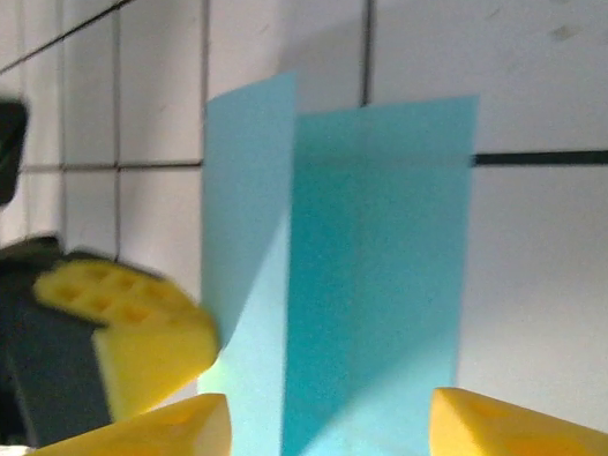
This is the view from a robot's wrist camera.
Q: How far into the scene is the surface at x=15, y=327, counting from the camera, in centimeters? Format: JSON
A: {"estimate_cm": 14.1}
Q: What's the range from the camera to the paper seen at x=377, y=264, in centimeters? Format: JSON
A: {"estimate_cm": 16.0}
Q: Is the gap between the camera and the surface at x=480, y=228 smaller than 8 cm? Format: JSON
A: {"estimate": false}
